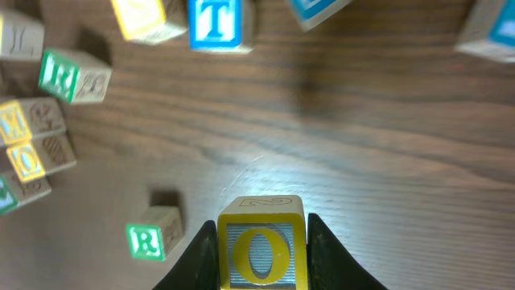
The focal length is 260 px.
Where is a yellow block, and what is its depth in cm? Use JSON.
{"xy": [22, 154], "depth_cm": 20.7}
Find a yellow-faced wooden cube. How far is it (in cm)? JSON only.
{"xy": [261, 225], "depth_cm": 8.3}
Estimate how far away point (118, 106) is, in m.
0.21
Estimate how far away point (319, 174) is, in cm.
18.4
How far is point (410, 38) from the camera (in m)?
0.15
